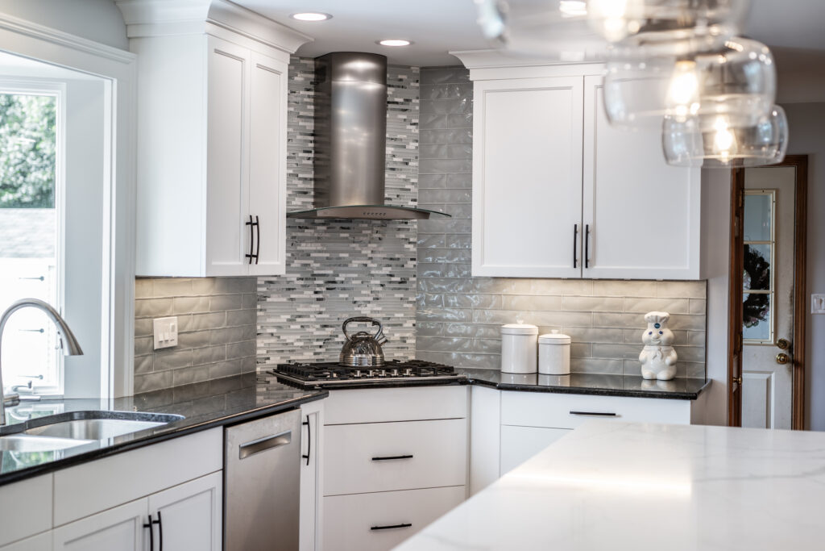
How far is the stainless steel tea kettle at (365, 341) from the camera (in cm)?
379.7
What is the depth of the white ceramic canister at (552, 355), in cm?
382.6
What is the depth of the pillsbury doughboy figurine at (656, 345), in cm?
372.3
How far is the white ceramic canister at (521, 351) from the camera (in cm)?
386.1
